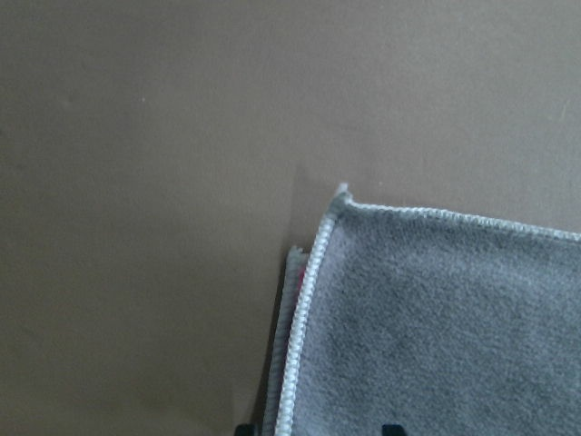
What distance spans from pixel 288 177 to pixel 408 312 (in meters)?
0.079

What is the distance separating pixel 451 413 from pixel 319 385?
2.37 inches

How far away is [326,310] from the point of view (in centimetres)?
18.0

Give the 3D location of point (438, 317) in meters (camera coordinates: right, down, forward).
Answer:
(0.065, 0.043, 0.186)

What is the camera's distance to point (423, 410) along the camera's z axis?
181mm

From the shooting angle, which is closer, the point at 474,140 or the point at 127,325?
the point at 127,325

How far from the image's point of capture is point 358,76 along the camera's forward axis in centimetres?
19.1

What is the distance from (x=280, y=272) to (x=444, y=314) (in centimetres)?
7.5

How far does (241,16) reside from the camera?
18.7 centimetres

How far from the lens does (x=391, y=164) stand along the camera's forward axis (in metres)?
0.187

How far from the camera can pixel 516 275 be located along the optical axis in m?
0.191

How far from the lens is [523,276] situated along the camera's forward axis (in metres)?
0.192

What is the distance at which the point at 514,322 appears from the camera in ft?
0.624

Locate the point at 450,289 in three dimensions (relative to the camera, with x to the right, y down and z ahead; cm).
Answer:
(7.1, 3.0, 18.7)

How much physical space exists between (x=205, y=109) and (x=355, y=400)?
0.138 metres

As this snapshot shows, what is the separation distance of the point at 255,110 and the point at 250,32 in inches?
1.41

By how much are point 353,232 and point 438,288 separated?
0.148 feet

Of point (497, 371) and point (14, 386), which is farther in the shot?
point (497, 371)

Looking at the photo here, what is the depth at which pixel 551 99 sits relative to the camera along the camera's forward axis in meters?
0.203

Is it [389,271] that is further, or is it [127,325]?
[389,271]

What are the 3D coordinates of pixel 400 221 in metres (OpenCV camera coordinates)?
(0.048, 0.000, 0.185)
